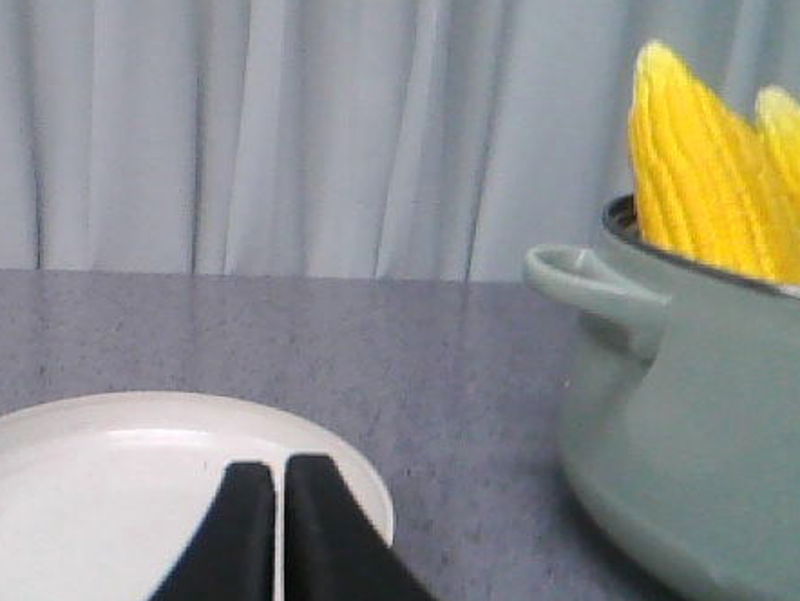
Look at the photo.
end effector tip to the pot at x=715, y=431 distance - 243 mm
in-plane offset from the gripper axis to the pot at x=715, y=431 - right by 153 mm and down by 86 mm
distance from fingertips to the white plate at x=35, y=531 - 271 mm
